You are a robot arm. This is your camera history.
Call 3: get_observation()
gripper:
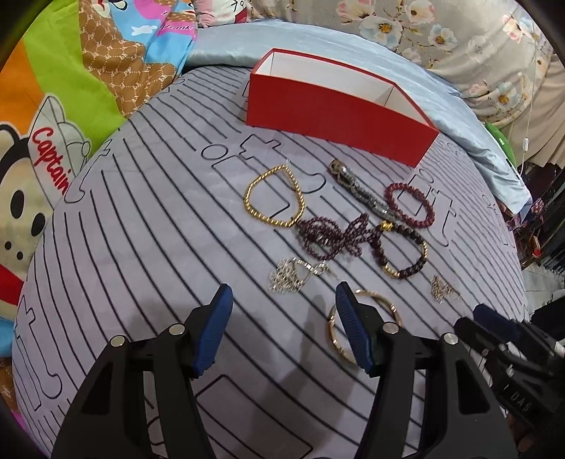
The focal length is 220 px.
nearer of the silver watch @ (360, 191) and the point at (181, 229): The point at (181, 229).
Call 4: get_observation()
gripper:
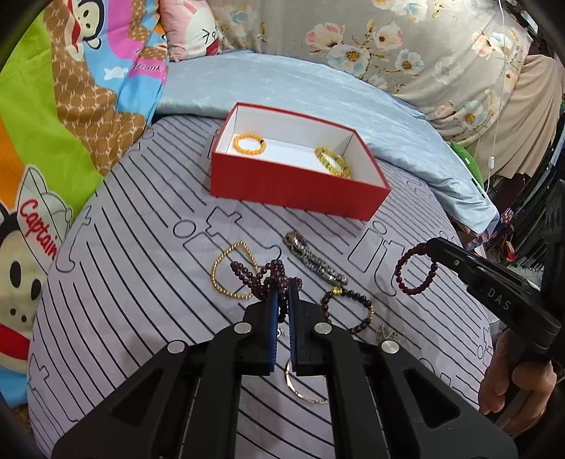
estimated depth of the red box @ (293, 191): 25.9 centimetres.
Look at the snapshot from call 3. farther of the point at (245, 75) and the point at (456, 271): The point at (245, 75).
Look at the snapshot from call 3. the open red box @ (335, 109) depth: 20.0 centimetres.
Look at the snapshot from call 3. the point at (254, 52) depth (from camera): 32.0 centimetres.
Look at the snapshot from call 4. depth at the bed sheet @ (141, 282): 17.4 centimetres.
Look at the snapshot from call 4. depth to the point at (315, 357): 6.5 centimetres.
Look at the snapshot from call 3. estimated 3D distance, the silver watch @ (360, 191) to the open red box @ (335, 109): 9.1 centimetres.
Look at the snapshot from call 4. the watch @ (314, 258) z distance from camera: 24.2 centimetres.
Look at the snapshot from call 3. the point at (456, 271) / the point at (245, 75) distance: 43.4 centimetres.
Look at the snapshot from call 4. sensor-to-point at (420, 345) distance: 20.0 centimetres.
